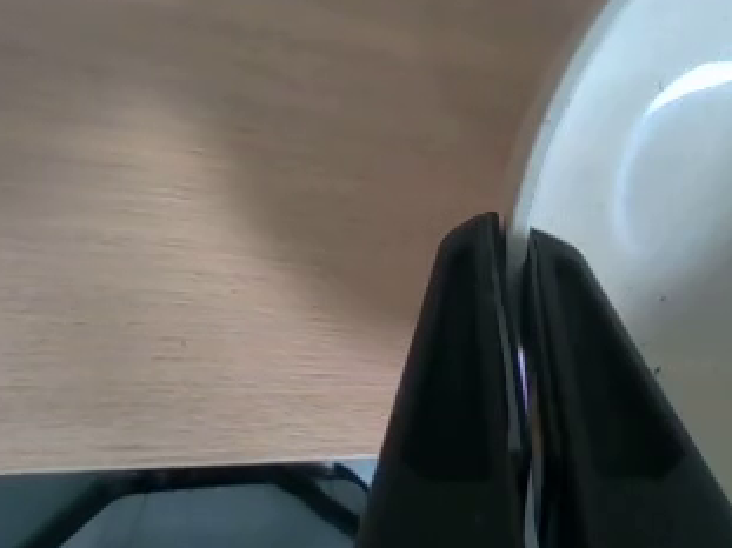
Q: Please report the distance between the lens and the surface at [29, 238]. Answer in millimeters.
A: 134 millimeters
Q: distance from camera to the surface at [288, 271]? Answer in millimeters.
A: 155 millimeters
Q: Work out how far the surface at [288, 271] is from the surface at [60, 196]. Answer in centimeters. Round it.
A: 4 centimeters
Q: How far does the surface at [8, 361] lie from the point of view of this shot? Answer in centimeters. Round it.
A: 13 centimeters
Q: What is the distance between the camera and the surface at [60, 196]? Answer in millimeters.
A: 136 millimeters
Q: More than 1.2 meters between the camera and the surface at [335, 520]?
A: no
